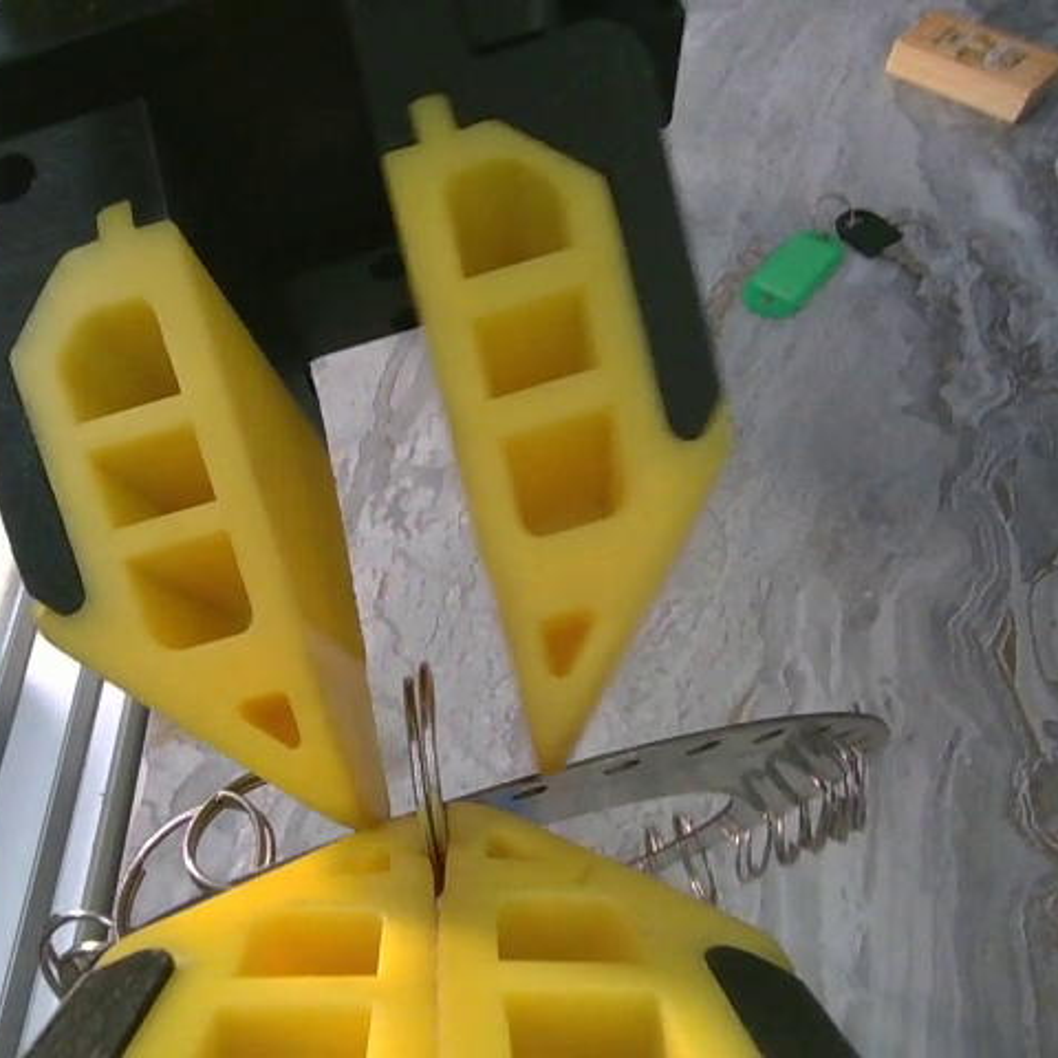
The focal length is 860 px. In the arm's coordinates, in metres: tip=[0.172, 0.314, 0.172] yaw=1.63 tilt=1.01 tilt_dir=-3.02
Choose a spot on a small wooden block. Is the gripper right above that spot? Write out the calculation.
Small wooden block: pixel (973, 56)
Spot straight below the gripper: (500, 978)
Error right in the image ≈ 0.217 m
Error up in the image ≈ 0.330 m
Image right, in the arm's axes = (cos(yaw), sin(yaw)) = (cos(1.63), sin(1.63)) = (-0.059, 0.998)
Image up, in the arm's axes = (-sin(yaw), cos(yaw)) = (-0.998, -0.059)
Move = error right × image right + error up × image up = 0.217 × (-0.059, 0.998) + 0.330 × (-0.998, -0.059) = (-0.342, 0.197) m
Goal = tip + move = (0.172, 0.314) + (-0.342, 0.197) = (-0.170, 0.511) m
Distance to move = √((-0.342)² + 0.197²) = 0.395 m
Lined up (within 0.02 m)? 0.395 ≥ 0.02, so no
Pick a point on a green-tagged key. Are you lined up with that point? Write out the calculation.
Green-tagged key: pixel (794, 272)
Spot straight below the gripper: (500, 978)
Error right in the image ≈ 0.126 m
Error up in the image ≈ 0.233 m
Image right, in the arm's axes = (cos(yaw), sin(yaw)) = (cos(1.63), sin(1.63)) = (-0.059, 0.998)
Image up, in the arm's axes = (-sin(yaw), cos(yaw)) = (-0.998, -0.059)
Move = error right × image right + error up × image up = 0.126 × (-0.059, 0.998) + 0.233 × (-0.998, -0.059) = (-0.240, 0.112) m
Goal = tip + move = (0.172, 0.314) + (-0.240, 0.112) = (-0.068, 0.426) m
Distance to move = √((-0.240)² + 0.112²) = 0.265 m
Lined up (within 0.02 m)? 0.265 ≥ 0.02, so no
